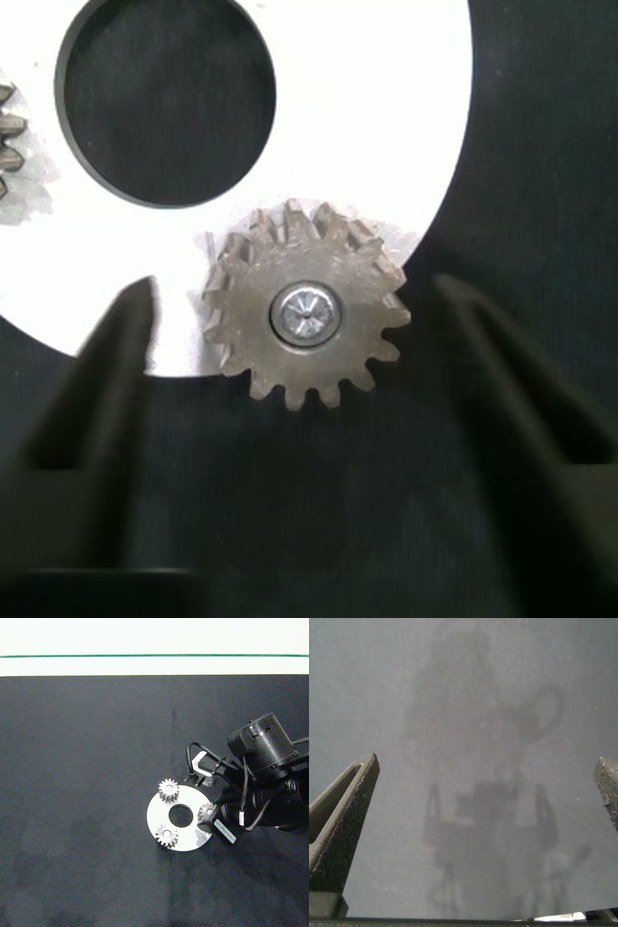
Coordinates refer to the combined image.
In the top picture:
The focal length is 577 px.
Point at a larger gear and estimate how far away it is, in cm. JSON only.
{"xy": [306, 311], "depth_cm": 11.9}
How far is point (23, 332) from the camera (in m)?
0.155
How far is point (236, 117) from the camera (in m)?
0.136
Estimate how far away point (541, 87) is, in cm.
13.2
